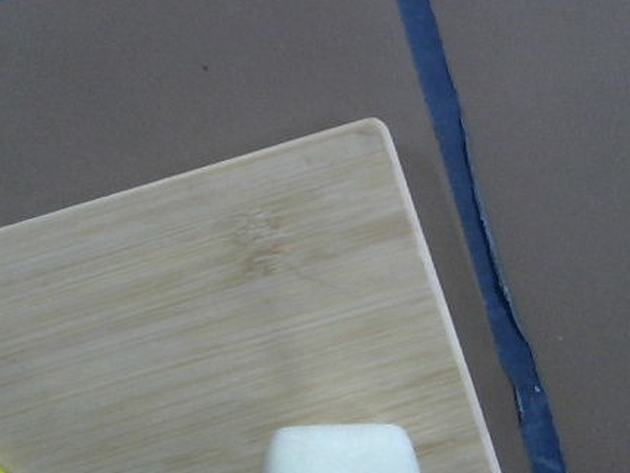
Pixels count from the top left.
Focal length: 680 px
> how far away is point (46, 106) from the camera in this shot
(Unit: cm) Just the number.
20.8
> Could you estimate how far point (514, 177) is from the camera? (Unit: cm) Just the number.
20.2
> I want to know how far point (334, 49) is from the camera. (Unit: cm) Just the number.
20.9
